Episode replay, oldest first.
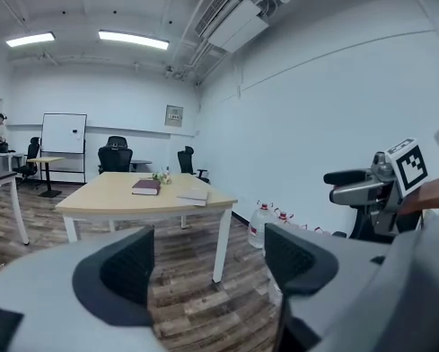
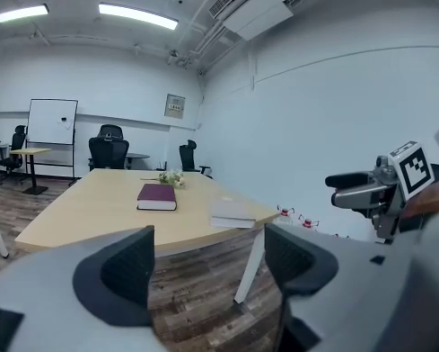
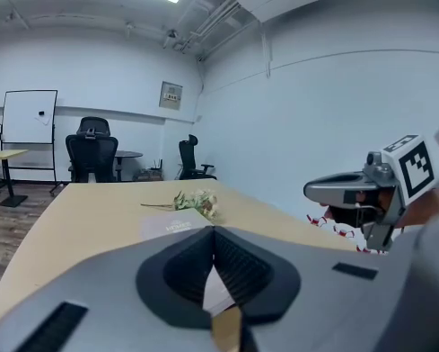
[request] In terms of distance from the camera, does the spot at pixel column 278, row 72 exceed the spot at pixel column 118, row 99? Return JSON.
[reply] {"value": false}
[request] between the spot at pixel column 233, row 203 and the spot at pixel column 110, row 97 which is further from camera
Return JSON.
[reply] {"value": "spot at pixel column 110, row 97"}
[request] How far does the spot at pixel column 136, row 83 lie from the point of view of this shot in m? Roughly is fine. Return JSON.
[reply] {"value_m": 1.9}
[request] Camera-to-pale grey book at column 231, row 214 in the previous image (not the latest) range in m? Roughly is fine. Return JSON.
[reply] {"value_m": 0.5}
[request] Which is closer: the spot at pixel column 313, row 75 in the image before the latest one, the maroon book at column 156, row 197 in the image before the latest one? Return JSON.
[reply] {"value": "maroon book at column 156, row 197 in the image before the latest one"}
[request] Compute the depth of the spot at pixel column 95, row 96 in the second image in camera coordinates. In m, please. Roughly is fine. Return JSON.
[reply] {"value_m": 1.9}
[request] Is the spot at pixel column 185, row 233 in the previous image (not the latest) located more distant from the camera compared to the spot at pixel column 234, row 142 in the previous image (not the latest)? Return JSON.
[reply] {"value": false}
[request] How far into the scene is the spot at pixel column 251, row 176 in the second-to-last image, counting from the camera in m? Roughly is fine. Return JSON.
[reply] {"value_m": 1.9}
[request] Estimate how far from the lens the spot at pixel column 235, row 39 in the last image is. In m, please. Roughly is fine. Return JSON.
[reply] {"value_m": 1.8}
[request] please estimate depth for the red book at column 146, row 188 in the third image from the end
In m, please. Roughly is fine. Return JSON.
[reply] {"value_m": 0.8}
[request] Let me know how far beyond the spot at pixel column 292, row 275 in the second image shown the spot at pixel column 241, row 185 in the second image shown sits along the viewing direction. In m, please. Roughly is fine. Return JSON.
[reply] {"value_m": 2.0}
